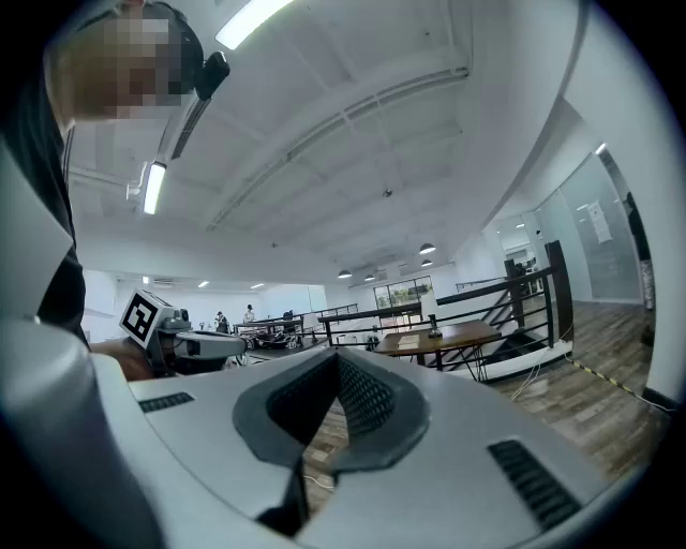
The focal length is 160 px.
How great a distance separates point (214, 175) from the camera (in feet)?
7.101

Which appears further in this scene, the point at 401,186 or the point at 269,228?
the point at 269,228

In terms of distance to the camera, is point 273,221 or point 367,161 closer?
point 367,161

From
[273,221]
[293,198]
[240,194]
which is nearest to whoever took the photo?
[240,194]

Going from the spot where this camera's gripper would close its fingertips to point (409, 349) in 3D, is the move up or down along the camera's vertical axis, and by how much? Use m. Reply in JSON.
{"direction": "down", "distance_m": 0.540}

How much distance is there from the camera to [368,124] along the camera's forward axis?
208.5 cm

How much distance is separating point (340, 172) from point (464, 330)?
345.2 centimetres

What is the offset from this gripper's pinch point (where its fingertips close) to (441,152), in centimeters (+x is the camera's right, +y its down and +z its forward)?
(212.4, -264.5, 260.6)

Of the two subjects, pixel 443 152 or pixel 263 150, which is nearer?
pixel 263 150

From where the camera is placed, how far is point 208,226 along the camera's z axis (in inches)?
132.05

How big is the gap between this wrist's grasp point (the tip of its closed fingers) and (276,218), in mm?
4739

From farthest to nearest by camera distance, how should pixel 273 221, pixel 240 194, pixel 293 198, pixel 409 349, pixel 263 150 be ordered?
pixel 273 221 → pixel 293 198 → pixel 240 194 → pixel 263 150 → pixel 409 349

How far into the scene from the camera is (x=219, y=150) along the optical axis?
1.789m

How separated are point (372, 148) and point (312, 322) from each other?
3.197 metres

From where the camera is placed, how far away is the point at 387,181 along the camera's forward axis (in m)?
3.540

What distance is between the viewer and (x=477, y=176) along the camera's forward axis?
2224mm

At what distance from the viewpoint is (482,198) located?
238.7 centimetres

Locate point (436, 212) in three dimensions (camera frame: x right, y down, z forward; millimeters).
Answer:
(3309, -2110, 5075)

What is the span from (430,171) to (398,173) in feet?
2.780

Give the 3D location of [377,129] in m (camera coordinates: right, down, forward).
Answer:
(0.587, -2.433, 2.185)

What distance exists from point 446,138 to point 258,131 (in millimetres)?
3189

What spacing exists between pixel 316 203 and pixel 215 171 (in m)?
2.402

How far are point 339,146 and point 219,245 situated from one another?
3.987 metres

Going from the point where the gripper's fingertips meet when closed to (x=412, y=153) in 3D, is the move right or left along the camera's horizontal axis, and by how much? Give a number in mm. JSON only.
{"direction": "right", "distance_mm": 1437}

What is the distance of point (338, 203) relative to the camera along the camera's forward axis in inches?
161.75

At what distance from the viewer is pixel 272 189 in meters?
3.163

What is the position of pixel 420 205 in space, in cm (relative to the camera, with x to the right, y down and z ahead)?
(245.2, -212.6, 462.6)
